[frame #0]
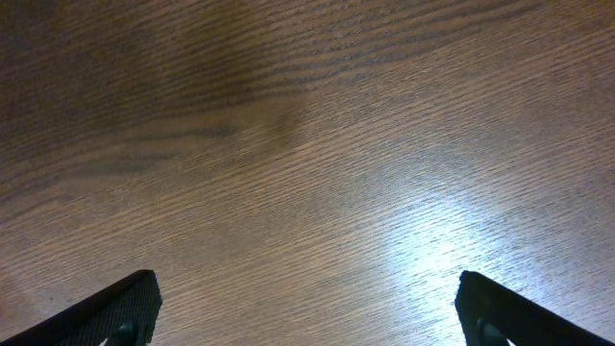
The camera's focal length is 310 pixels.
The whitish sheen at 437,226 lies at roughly 18.1 cm from the camera.
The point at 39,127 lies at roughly 16.4 cm from the camera.
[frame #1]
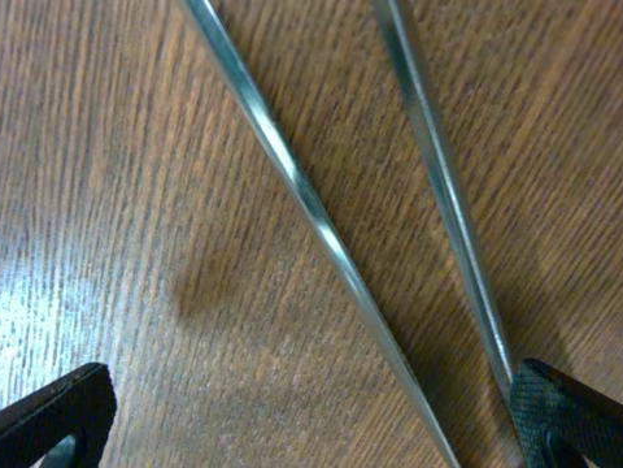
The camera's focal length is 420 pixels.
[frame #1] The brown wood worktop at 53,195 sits 9.8 cm from the camera.
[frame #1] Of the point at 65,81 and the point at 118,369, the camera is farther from the point at 118,369.
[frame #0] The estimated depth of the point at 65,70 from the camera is 15.9 cm.
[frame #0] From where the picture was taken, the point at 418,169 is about 17.4 cm away.
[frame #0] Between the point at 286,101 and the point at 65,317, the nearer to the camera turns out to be the point at 65,317.
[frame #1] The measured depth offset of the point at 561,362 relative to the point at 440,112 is 2.4 cm.
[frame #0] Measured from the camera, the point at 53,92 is 16.1 cm away.
